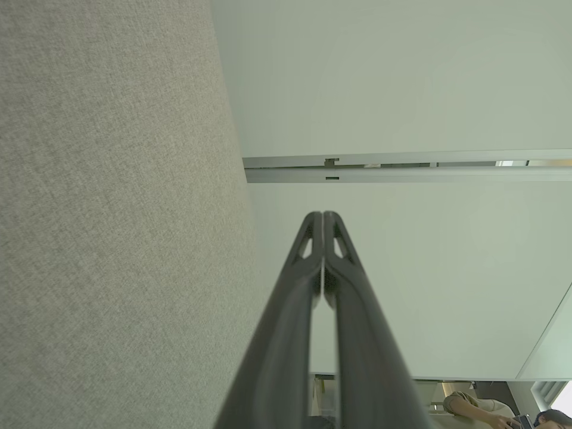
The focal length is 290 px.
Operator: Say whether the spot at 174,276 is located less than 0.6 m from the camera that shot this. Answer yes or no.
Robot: Yes
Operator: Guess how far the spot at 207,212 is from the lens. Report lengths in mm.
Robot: 319
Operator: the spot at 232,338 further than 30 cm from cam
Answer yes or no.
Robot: Yes
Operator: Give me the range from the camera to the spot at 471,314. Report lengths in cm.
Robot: 93.1
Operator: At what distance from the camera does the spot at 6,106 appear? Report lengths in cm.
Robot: 13.5
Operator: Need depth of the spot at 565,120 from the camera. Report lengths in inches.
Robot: 22.2
